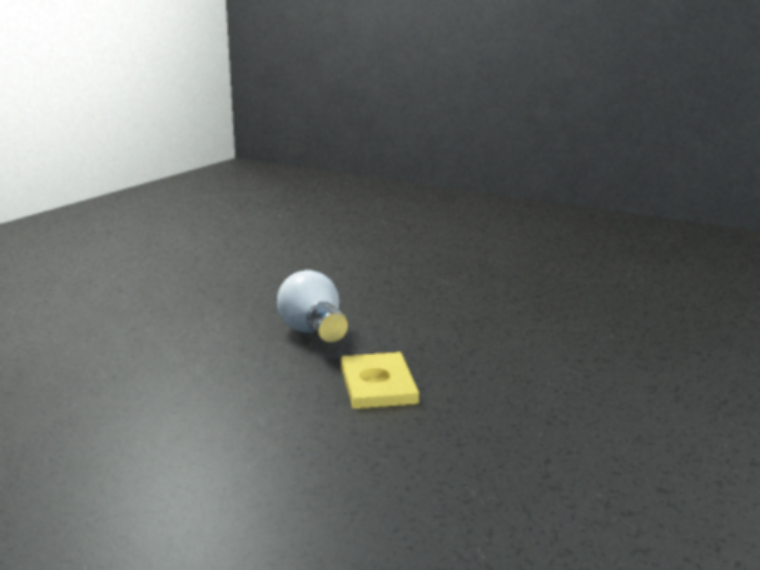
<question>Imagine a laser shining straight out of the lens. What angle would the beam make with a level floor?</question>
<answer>22°</answer>
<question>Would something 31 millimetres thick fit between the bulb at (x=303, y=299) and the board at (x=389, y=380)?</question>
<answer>no</answer>
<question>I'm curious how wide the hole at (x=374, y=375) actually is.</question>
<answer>23 millimetres</answer>
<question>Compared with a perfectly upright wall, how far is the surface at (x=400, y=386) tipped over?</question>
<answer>89°</answer>
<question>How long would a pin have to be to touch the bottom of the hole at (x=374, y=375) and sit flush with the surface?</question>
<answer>7 millimetres</answer>
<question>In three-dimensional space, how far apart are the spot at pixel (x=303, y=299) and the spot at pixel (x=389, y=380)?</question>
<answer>109 millimetres</answer>
